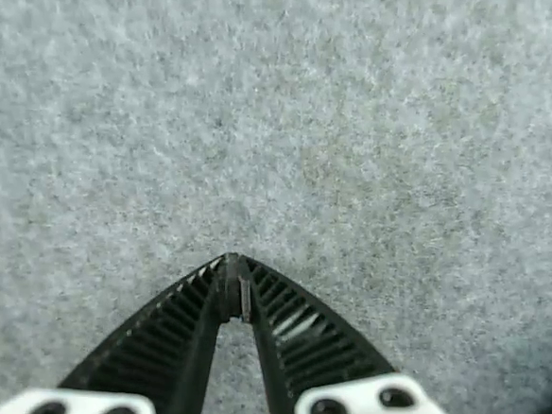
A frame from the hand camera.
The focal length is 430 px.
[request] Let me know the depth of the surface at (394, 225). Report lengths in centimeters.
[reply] 15.8
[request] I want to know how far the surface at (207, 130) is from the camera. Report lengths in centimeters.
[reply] 14.9
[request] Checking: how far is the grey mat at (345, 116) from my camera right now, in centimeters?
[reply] 15.3
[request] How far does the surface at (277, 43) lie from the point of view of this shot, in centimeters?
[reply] 14.9
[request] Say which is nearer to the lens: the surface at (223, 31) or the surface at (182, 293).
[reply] surface at (182, 293)
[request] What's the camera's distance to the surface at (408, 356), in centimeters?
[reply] 16.3
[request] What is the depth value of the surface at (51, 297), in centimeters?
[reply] 14.8
